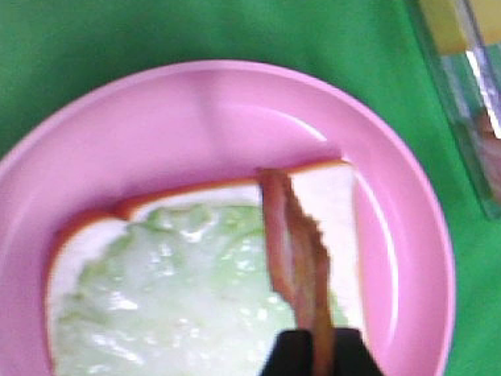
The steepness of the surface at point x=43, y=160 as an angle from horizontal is 53°.
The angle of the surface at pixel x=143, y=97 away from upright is 34°.
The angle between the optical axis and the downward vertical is 16°.
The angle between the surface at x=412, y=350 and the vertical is 45°.
